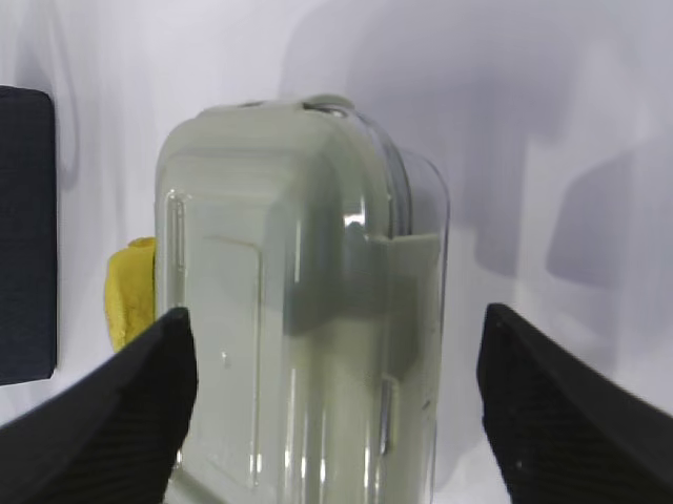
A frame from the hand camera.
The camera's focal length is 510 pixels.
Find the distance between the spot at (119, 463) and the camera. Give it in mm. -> It's 82 mm away.
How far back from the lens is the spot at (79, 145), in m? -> The depth is 0.386 m.
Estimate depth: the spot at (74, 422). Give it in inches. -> Somewhere near 2.9 in.
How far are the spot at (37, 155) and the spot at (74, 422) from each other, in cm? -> Roughly 39.6 cm in a straight line.
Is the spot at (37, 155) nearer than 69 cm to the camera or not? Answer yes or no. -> Yes
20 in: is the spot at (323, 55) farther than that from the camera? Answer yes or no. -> No
